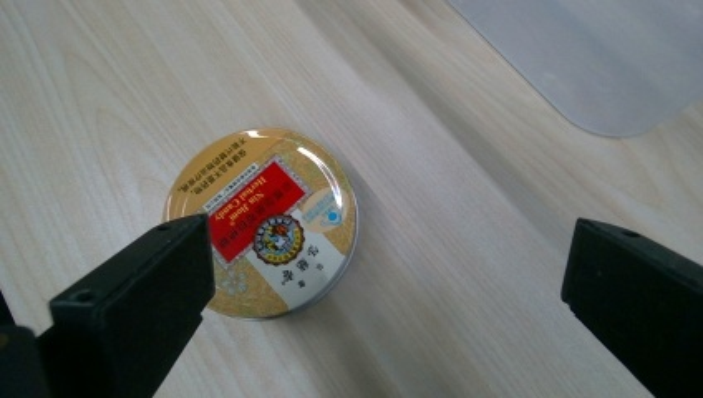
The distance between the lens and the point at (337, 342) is 13.7 centimeters.
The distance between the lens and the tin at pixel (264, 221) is 12.8 centimeters.
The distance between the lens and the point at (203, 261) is 8.0 centimeters.
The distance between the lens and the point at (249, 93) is 16.9 centimeters.
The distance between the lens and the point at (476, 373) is 13.3 centimeters.
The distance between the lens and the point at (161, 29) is 18.0 centimeters.
